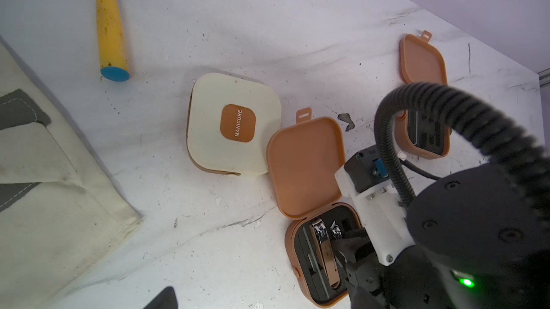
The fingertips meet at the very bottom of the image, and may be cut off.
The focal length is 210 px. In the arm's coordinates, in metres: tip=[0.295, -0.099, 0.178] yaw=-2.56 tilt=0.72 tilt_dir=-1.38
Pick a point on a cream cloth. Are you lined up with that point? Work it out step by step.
Cream cloth: at (38, 190)
Going straight down, the gripper lands at: (223, 252)
Gap right in the picture ≈ -0.176 m
Gap up in the picture ≈ 0.060 m
Picture right, in the arm's axes = (cos(yaw), sin(yaw)) = (cos(-2.56), sin(-2.56)) = (-0.836, -0.549)
Picture up, in the arm's axes = (-sin(yaw), cos(yaw)) = (0.549, -0.836)
Move = gap right * picture right + gap up * picture up = -0.176 * (-0.836, -0.549) + 0.060 * (0.549, -0.836) = (0.180, 0.046) m
Goal = tip + move = (0.295, -0.099) + (0.180, 0.046) = (0.475, -0.053) m
Distance to move = sqrt(0.180^2 + 0.046^2) = 0.186 m
Lined up (within 0.02 m)? 0.186 >= 0.02, so no
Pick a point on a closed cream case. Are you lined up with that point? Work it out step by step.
Closed cream case: at (231, 126)
Going straight down, the gripper lands at: (223, 252)
Gap right in the picture ≈ 0.000 m
Gap up in the picture ≈ 0.134 m
Picture right, in the arm's axes = (cos(yaw), sin(yaw)) = (cos(-2.56), sin(-2.56)) = (-0.836, -0.549)
Picture up, in the arm's axes = (-sin(yaw), cos(yaw)) = (0.549, -0.836)
Move = gap right * picture right + gap up * picture up = 0.000 * (-0.836, -0.549) + 0.134 * (0.549, -0.836) = (0.074, -0.112) m
Goal = tip + move = (0.295, -0.099) + (0.074, -0.112) = (0.369, -0.211) m
Distance to move = sqrt(0.074^2 + (-0.112)^2) = 0.134 m
Lined up (within 0.02 m)? 0.134 >= 0.02, so no
